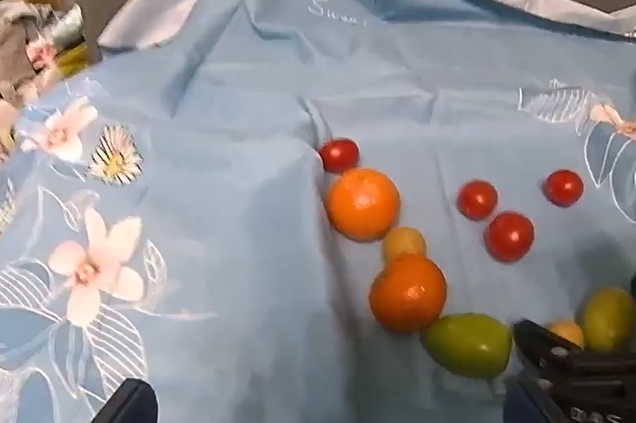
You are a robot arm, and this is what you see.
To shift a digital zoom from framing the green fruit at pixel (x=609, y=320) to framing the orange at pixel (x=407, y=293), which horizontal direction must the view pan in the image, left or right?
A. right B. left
B
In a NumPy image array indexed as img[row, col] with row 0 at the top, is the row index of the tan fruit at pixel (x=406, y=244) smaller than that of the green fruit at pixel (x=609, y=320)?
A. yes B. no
A
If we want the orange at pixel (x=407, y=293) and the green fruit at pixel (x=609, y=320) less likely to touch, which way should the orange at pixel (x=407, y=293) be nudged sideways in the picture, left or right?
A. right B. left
B
